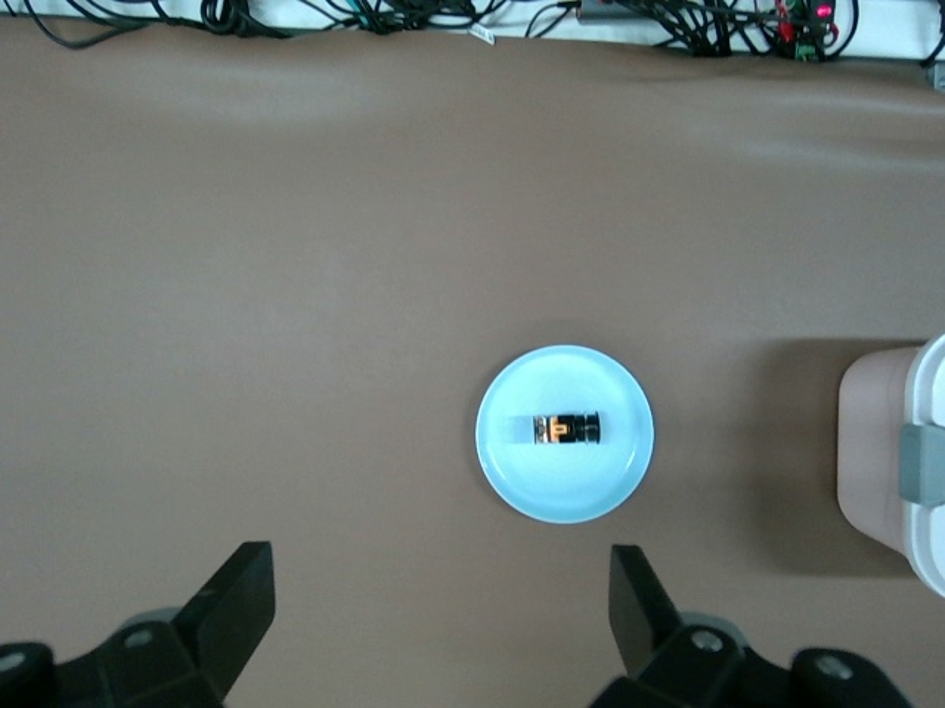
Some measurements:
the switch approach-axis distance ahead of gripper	16.3 inches
